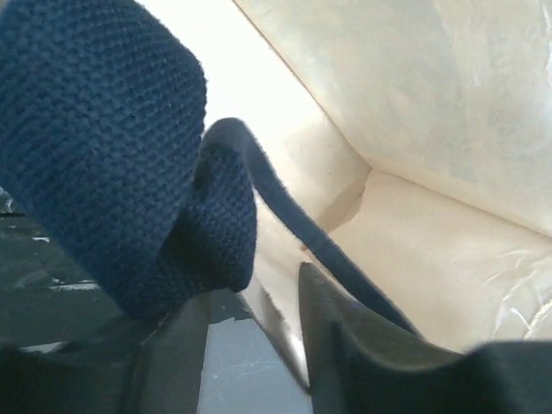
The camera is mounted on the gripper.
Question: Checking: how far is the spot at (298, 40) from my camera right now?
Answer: Around 32 cm.

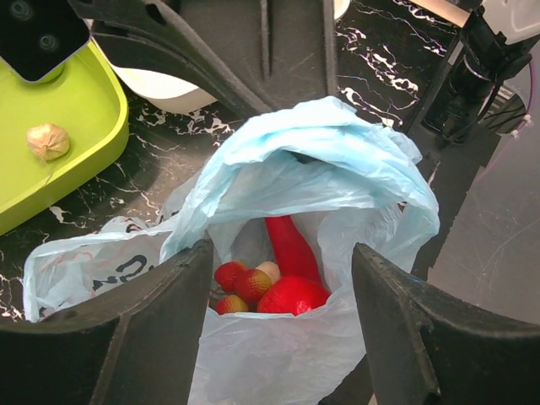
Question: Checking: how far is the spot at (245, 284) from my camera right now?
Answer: Around 41 cm.

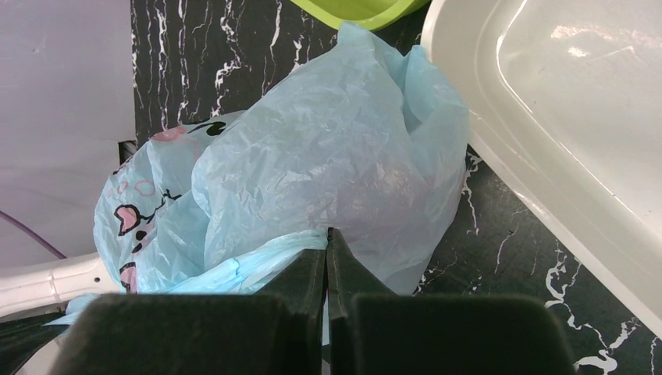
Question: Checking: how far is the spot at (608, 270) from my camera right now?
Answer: Around 19 cm.

